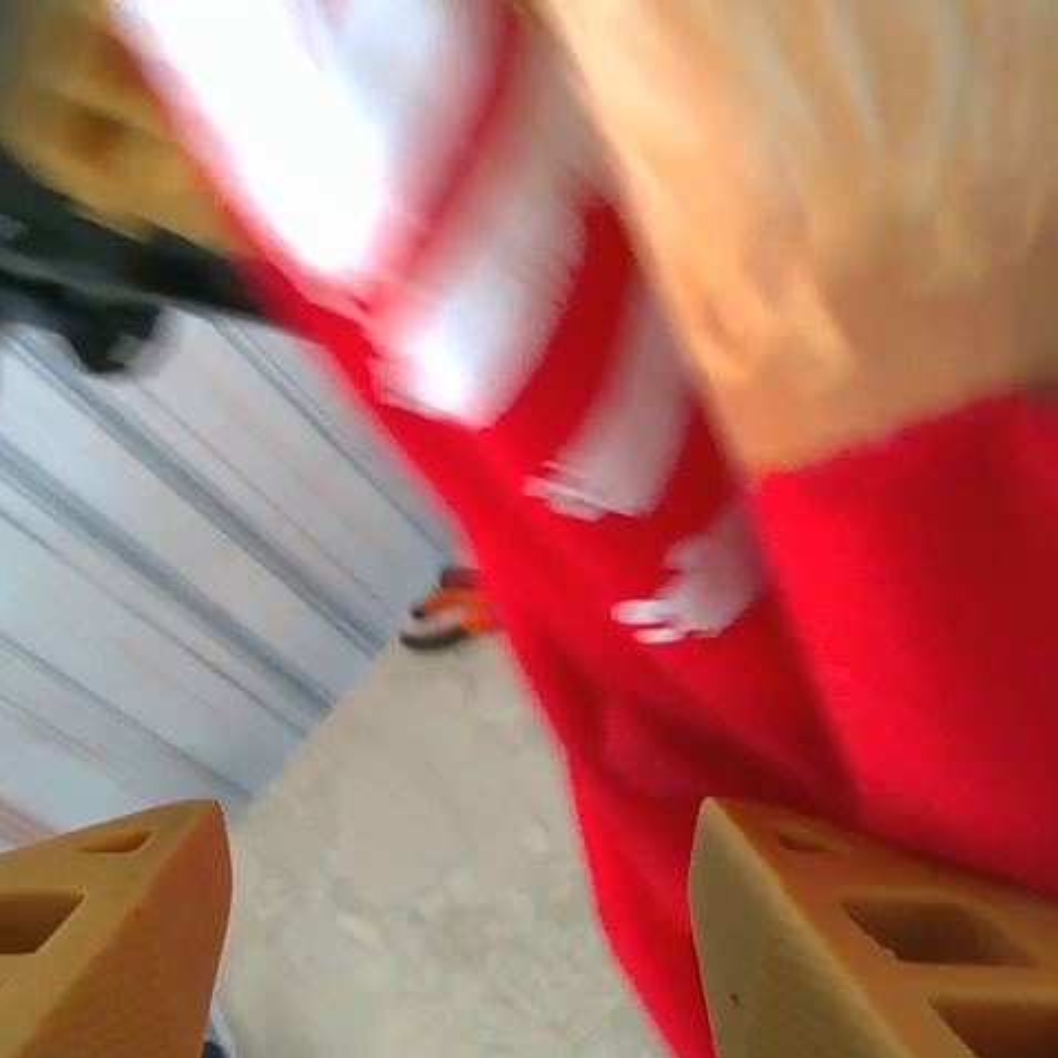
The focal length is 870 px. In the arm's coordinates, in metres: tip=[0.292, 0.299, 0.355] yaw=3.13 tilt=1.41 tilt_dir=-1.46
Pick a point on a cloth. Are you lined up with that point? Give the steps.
Cloth: pixel (895, 640)
Spot straight below the gripper: below the picture
Offset right in the picture ~ 0.048 m
Offset up in the picture ~ -0.006 m (measured in the arm's xy plane; from this camera angle, the point appears above the landing spot)
Picture right, in the arm's axes = (cos(yaw), sin(yaw)) = (cos(3.13), sin(3.13)) = (-1.000, 0.012)
Picture up, in the arm's axes = (-sin(yaw), cos(yaw)) = (-0.012, -1.000)
Move = offset right * picture right + offset up * picture up = 0.048 * (-1.000, 0.012) + (-0.006) * (-0.012, -1.000) = (-0.048, 0.007) m
Goal = tip + move = (0.292, 0.299) + (-0.048, 0.007) = (0.244, 0.306) m
Distance to move = sqrt((-0.048)**2 + 0.007**2) = 0.049 m
Lined up (within 0.02 m)? 0.049 >= 0.02, so no
